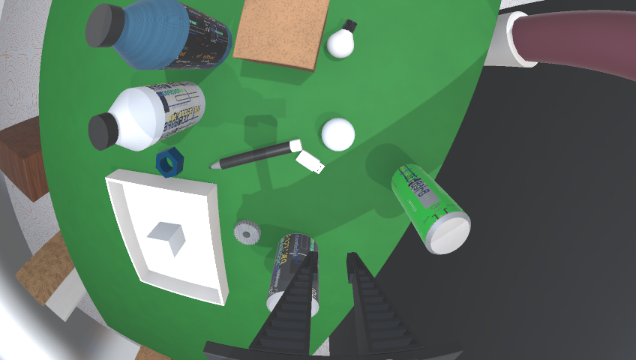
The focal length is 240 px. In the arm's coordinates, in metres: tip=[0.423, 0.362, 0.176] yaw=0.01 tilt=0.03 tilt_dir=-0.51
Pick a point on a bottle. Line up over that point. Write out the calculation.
Bottle: at (148, 115)
Where the gripper would land: (323, 155)
Offset right in the image ≈ -0.163 m
Offset up in the image ≈ 0.074 m
Image right, in the arm's axes = (cos(yaw), sin(yaw)) = (cos(0.01), sin(0.01)) = (1.000, 0.010)
Image up, in the arm's axes = (-sin(yaw), cos(yaw)) = (-0.010, 1.000)
Move = offset right · image right + offset up · image up = -0.163 · (1.000, 0.010) + 0.074 · (-0.010, 1.000) = (-0.164, 0.072) m
Target = tip + move = (0.423, 0.362) + (-0.164, 0.072) = (0.259, 0.434) m
Length of the move = √((-0.164)² + 0.072²) = 0.179 m
Already lined up (within 0.02 m)? 0.179 ≥ 0.02, so no
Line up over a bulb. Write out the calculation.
Bulb: at (342, 40)
Where the gripper would land: (323, 155)
Offset right in the image ≈ 0.012 m
Offset up in the image ≈ 0.142 m
Image right, in the arm's axes = (cos(yaw), sin(yaw)) = (cos(0.01), sin(0.01)) = (1.000, 0.010)
Image up, in the arm's axes = (-sin(yaw), cos(yaw)) = (-0.010, 1.000)
Move = offset right · image right + offset up · image up = 0.012 · (1.000, 0.010) + 0.142 · (-0.010, 1.000) = (0.011, 0.142) m
Target = tip + move = (0.423, 0.362) + (0.011, 0.142) = (0.434, 0.504) m
Length of the move = √(0.011² + 0.142²) = 0.142 m
Already lined up (within 0.02 m)? 0.142 ≥ 0.02, so no
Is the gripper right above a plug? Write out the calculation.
Plug: at (310, 161)
Where the gripper would land: (323, 155)
Offset right in the image ≈ -0.018 m
Offset up in the image ≈ -0.008 m
Image right, in the arm's axes = (cos(yaw), sin(yaw)) = (cos(0.01), sin(0.01)) = (1.000, 0.010)
Image up, in the arm's axes = (-sin(yaw), cos(yaw)) = (-0.010, 1.000)
Move = offset right · image right + offset up · image up = -0.018 · (1.000, 0.010) + (-0.008) · (-0.010, 1.000) = (-0.018, -0.008) m
Target = tip + move = (0.423, 0.362) + (-0.018, -0.008) = (0.405, 0.354) m
Length of the move = √((-0.018)² + (-0.008)²) = 0.01970 m
Lined up (within 0.02 m)? 0.01970 < 0.02, so yes
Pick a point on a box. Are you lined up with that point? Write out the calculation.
Box: at (281, 32)
Where the gripper would land: (323, 155)
Offset right in the image ≈ -0.045 m
Offset up in the image ≈ 0.138 m
Image right, in the arm's axes = (cos(yaw), sin(yaw)) = (cos(0.01), sin(0.01)) = (1.000, 0.010)
Image up, in the arm's axes = (-sin(yaw), cos(yaw)) = (-0.010, 1.000)
Move = offset right · image right + offset up · image up = -0.045 · (1.000, 0.010) + 0.138 · (-0.010, 1.000) = (-0.046, 0.138) m
Target = tip + move = (0.423, 0.362) + (-0.046, 0.138) = (0.377, 0.500) m
Length of the move = √((-0.046)² + 0.138²) = 0.145 m
Lined up (within 0.02 m)? 0.145 ≥ 0.02, so no
